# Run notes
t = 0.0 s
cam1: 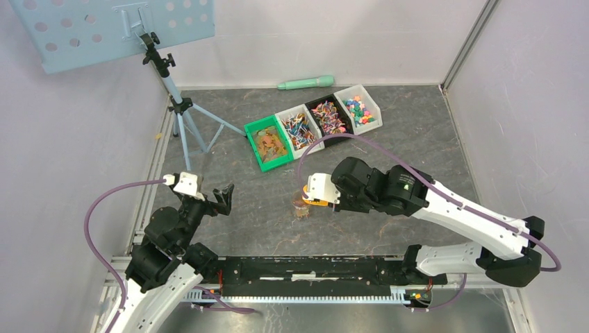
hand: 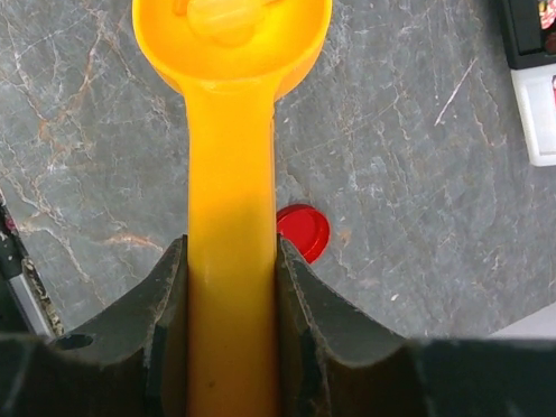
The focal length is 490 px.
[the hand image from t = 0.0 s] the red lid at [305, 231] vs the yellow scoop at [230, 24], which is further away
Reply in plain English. The red lid.
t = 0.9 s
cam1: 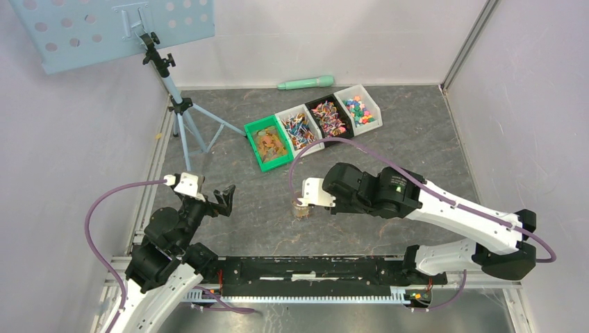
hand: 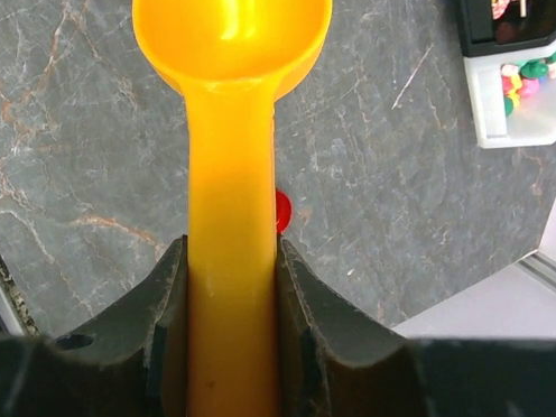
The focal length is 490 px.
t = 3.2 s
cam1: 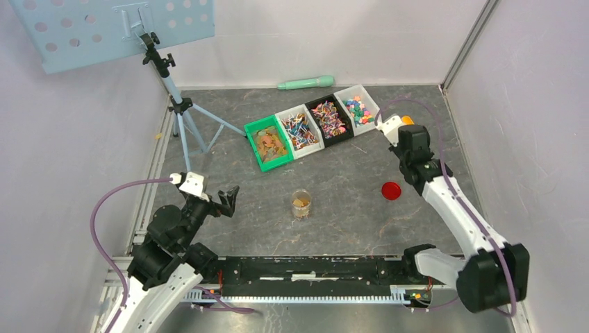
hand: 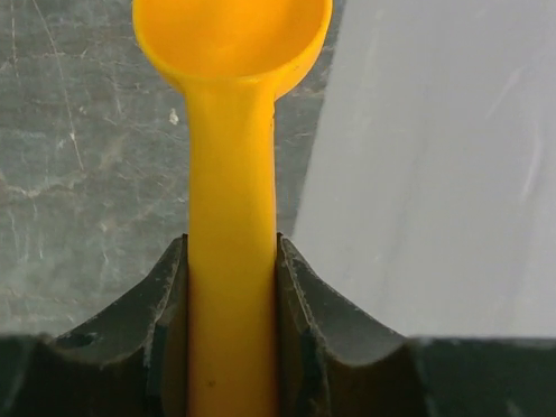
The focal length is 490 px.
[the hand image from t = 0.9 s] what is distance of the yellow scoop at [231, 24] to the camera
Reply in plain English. It's roughly 146 mm from the lens.
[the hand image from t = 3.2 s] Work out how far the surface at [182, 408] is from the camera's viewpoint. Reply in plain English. Approximately 98 mm.
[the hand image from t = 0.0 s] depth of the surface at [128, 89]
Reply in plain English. Looks like 321 mm.
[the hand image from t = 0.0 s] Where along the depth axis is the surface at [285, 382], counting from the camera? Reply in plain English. I'd estimate 104 mm.
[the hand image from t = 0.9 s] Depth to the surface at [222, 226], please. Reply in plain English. About 120 mm.
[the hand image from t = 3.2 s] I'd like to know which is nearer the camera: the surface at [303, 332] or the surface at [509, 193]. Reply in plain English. The surface at [303, 332] sits closer.
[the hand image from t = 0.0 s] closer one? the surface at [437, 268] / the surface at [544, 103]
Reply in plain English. The nearer one is the surface at [544, 103].
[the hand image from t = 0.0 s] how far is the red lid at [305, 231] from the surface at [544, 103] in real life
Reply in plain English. Straight line: 243 mm.
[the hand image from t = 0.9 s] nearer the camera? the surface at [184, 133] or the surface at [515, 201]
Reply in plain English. It's the surface at [184, 133].
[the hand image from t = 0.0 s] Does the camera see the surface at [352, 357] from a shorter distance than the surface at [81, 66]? yes
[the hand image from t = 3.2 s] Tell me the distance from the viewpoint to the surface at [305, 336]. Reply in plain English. Estimated at 78 mm.
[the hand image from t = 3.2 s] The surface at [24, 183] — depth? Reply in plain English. Around 254 mm.
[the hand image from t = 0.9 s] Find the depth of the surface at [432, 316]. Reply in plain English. About 752 mm from the camera.
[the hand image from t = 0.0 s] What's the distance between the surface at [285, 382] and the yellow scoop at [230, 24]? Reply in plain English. Around 103 mm, point to point.
